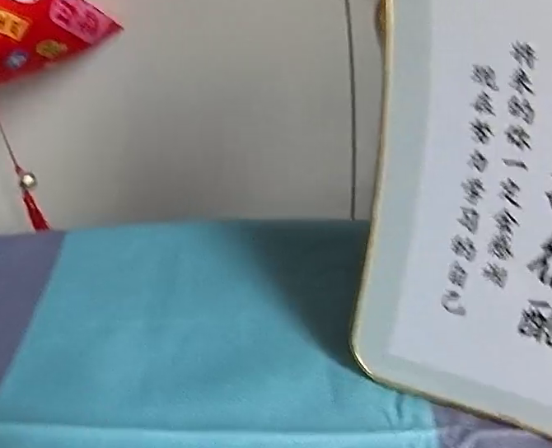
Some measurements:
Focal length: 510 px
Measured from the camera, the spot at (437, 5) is 22.3 cm away.
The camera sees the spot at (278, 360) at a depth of 28.1 cm.
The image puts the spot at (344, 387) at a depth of 26.5 cm.
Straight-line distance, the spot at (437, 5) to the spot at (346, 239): 19.1 cm.
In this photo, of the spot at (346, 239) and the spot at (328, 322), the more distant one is the spot at (346, 239).
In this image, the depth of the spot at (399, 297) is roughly 25.5 cm.
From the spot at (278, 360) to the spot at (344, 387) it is 4.2 cm.
